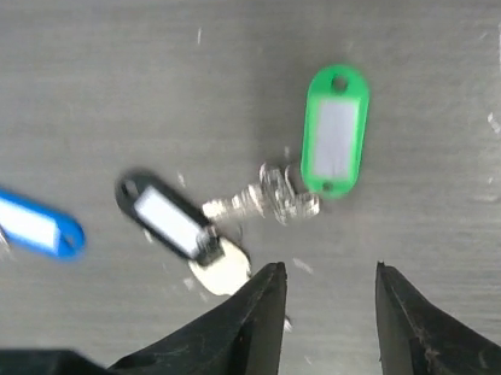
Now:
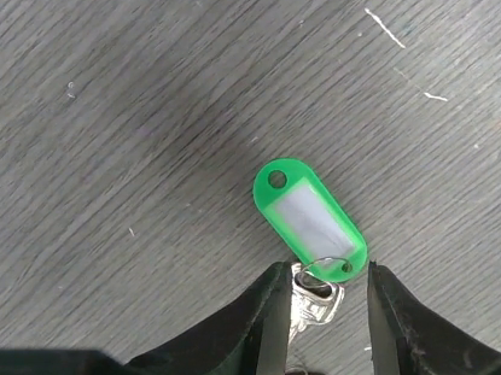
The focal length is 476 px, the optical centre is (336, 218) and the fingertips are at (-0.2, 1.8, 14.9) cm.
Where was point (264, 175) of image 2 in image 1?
[333, 71]
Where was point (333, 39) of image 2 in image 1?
[464, 23]
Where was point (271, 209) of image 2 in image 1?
[315, 101]
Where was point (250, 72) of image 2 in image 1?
out of view
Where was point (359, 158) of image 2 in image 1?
[407, 121]
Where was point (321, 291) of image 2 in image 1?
[299, 193]
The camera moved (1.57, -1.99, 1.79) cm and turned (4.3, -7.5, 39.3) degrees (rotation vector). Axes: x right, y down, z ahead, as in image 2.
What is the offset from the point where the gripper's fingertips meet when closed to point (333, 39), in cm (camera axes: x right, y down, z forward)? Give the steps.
Same point in image 1: (464, 23)
Lens distortion: small
Corrected for the turn = (464, 23) rotated by (-4.3, 7.5, -39.3) degrees = (381, 1)
Parallax in x = 381 − 333 = 48 px
Pixels from centre = 381 − 336 = 45 px
Depth = (focal length × move right − pixels from centre × move ahead) / parallax = (476 × 1.57 − 45 × 1.79) / 48 = (747.32 − 80.55) / 48 = 666.77 / 48 = 13.9 cm
Right of the camera = (x − centre x) × depth / focal length = (333 − 336) × 13.9 / 476 = -0.1 cm
Down from the camera = (y − centre y) × depth / focal length = (39 − 218) × 13.9 / 476 = -5.2 cm
Offset = (right, down, depth) − fingertips = (-0.1, -5.2, 13.9) − (-0.2, 1.8, 14.9) = (0.1, -7.0, -1.0) cm
Is that point where the fingertips would close? no
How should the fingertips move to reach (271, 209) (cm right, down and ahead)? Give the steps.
Same point in image 1: (315, 101)
Lens distortion: small
Corrected for the turn = (315, 101) rotated by (-4.3, 7.5, -39.3) degrees = (316, 155)
Parallax in y = 155 − 209 = -54 px
Pixels from centre = 155 − 218 = -63 px
Depth = (focal length × move down − pixels from centre × move ahead) / parallax = (476 × (-1.99) − (-63) × 1.79) / (-54) = (-947.24 − (-112.77)) / (-54) = -834.47 / (-54) = 15.5 cm
Right of the camera = (x − centre x) × depth / focal length = (271 − 336) × 15.5 / 476 = -2.1 cm
Down from the camera = (y − centre y) × depth / focal length = (209 − 218) × 15.5 / 476 = -0.3 cm
Offset = (right, down, depth) − fingertips = (-2.1, -0.3, 15.5) − (-0.2, 1.8, 14.9) = (-1.9, -2.1, 0.6) cm
Is that point where the fingertips would close? no
